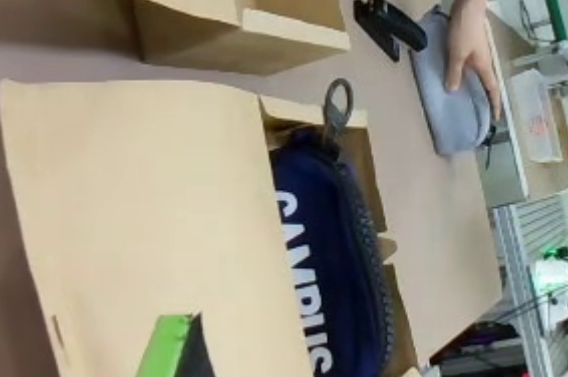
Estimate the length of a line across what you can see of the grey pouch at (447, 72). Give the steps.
True size ≈ 23.0 cm
Edges: (429, 10), (469, 149)
Size in the image = √((469 - 429)² + (149 - 10)²) = 145 px
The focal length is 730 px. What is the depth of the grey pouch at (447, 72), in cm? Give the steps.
Depth = focal length × true size / size in the image = 730 × 23.0 / 145 = 115.8 cm
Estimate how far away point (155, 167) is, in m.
0.366
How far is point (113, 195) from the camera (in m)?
0.334
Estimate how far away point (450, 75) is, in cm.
109.5
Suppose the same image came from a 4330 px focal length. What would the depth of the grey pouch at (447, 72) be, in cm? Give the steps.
Depth = focal length × true size / size in the image = 4330 × 23.0 / 145 = 686.8 cm
